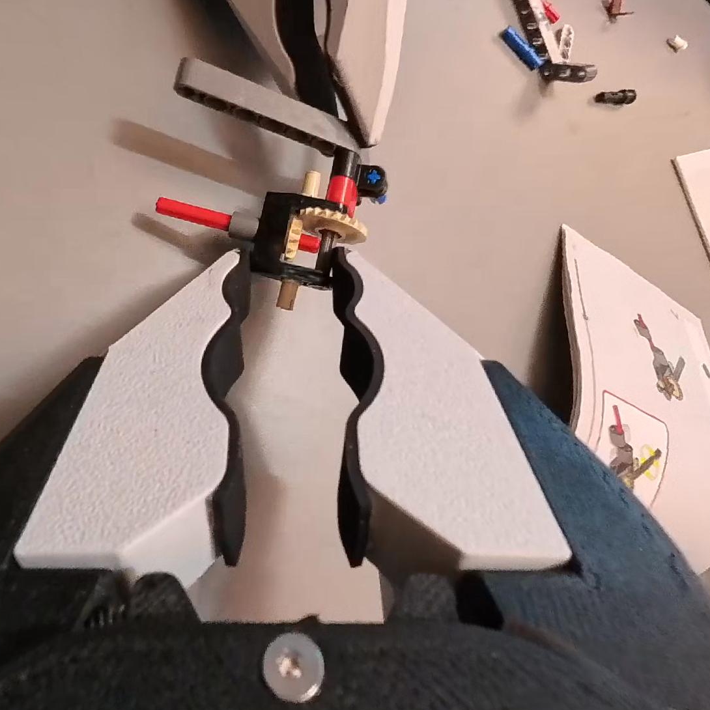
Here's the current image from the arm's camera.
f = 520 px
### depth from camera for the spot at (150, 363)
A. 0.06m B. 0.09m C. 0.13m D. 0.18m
B.

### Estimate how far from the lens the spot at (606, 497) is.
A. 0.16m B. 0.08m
B.

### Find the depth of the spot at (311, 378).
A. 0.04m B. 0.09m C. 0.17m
C.

